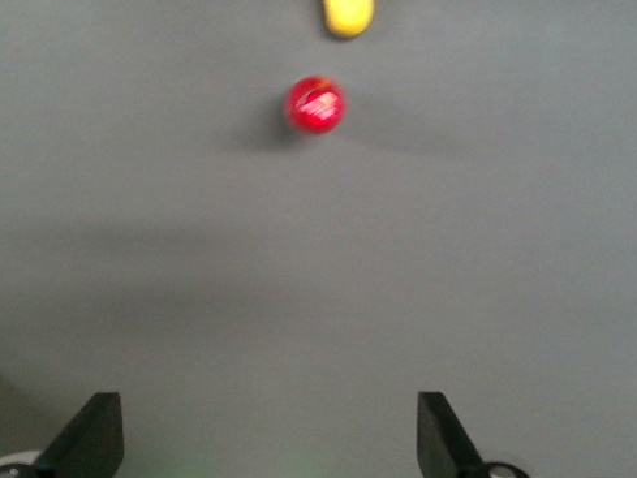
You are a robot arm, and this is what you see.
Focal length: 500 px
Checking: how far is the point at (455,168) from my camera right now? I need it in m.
About 0.572 m.
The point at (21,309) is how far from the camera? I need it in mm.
Maybe 587 mm.
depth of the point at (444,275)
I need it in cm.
Maybe 60.8 cm.
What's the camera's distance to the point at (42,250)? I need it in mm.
The camera is 568 mm from the point at (42,250).
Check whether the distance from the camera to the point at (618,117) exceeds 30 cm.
yes
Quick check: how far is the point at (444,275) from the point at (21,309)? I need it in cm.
Close to 51.1 cm.
